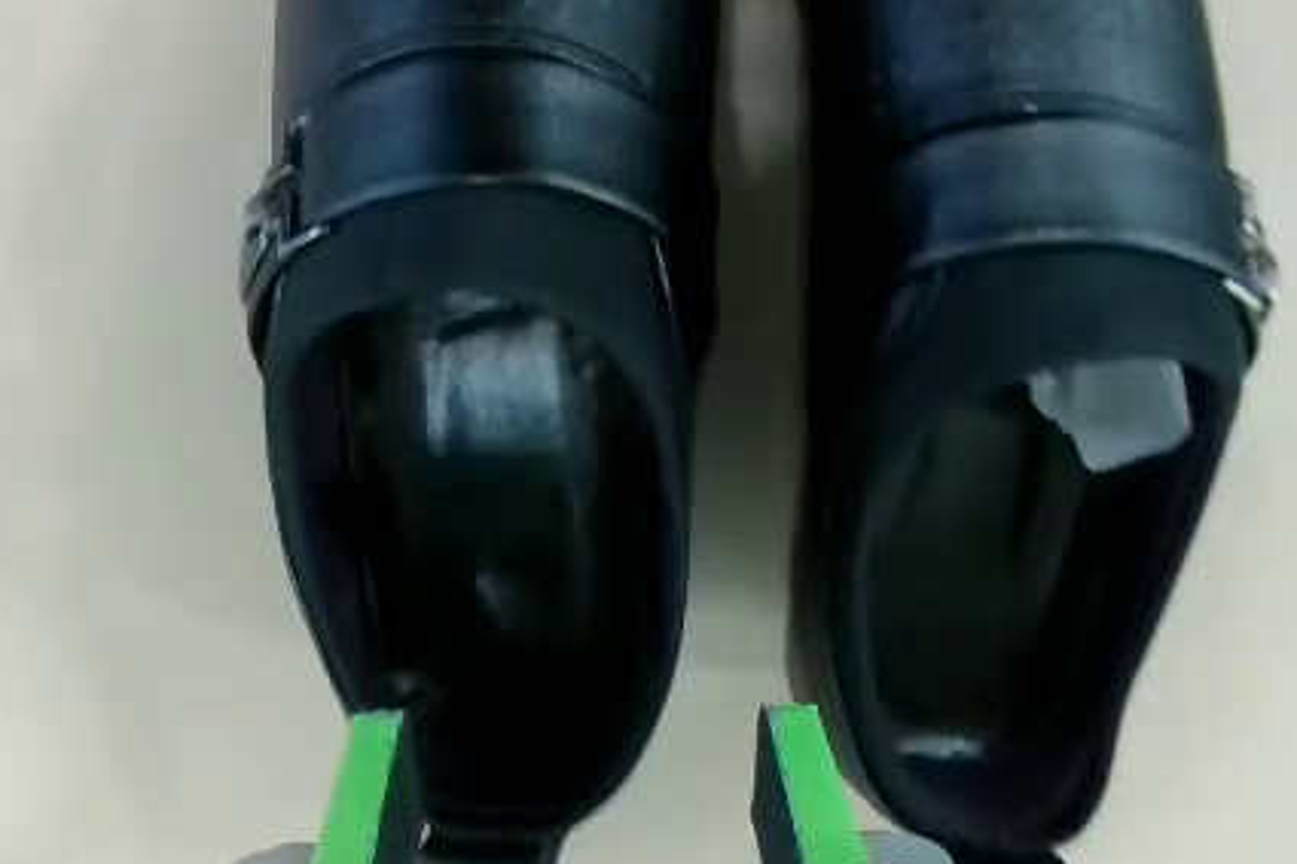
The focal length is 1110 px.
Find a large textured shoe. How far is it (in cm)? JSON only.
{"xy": [483, 264], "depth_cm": 14.7}
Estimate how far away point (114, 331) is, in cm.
25.2
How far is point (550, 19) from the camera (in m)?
0.161
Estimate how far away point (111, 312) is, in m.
0.251
